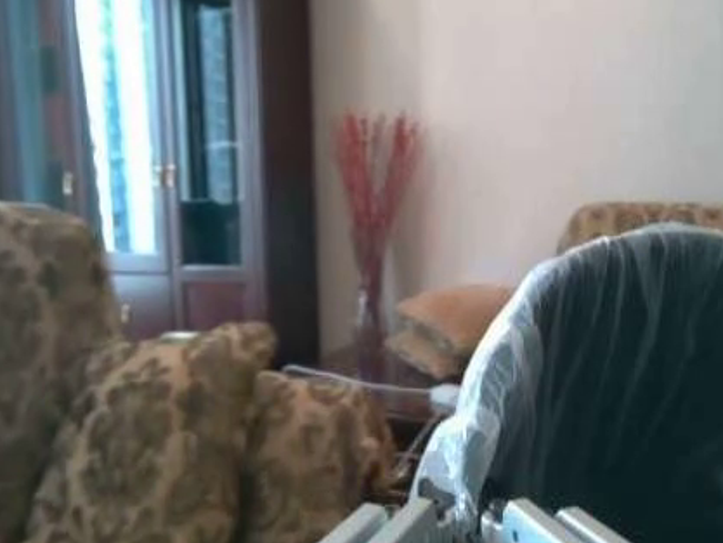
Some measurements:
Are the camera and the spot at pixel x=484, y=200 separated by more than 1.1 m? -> Yes
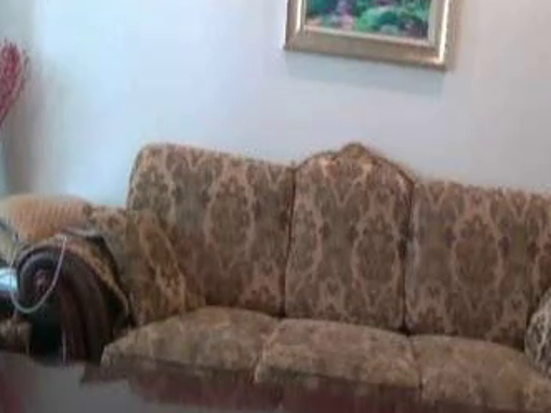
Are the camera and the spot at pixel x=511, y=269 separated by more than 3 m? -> No
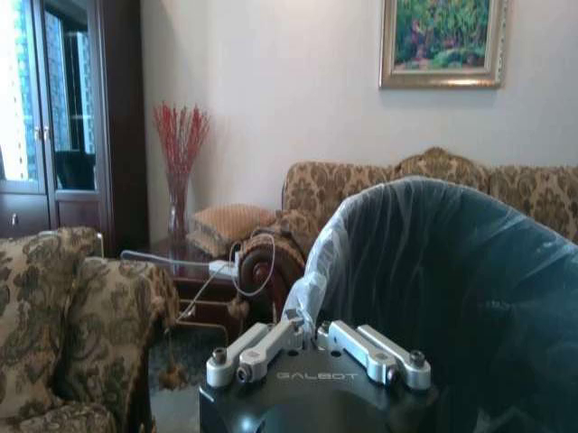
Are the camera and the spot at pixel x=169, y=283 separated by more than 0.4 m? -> Yes
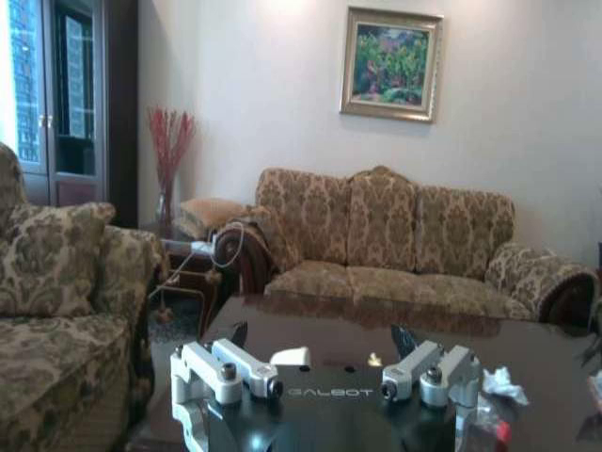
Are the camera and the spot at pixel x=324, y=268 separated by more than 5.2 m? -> No
